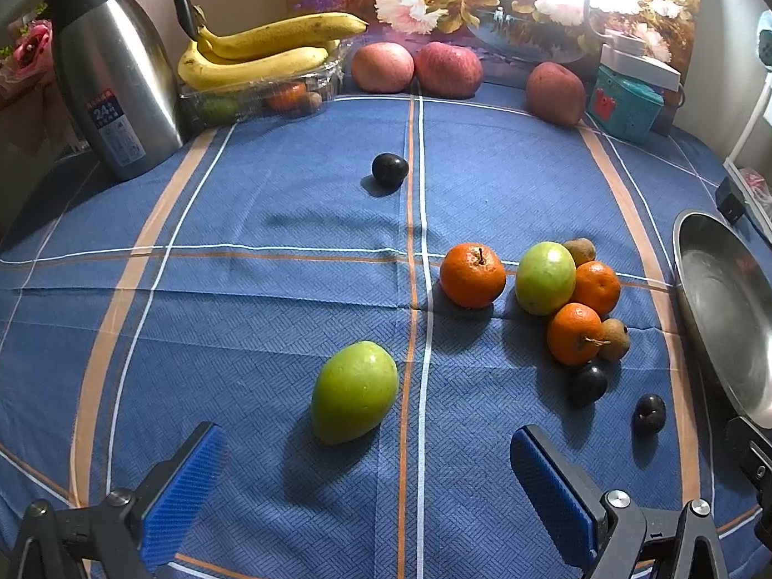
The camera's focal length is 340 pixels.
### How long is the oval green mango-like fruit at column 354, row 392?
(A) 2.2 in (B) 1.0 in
(A) 2.2 in

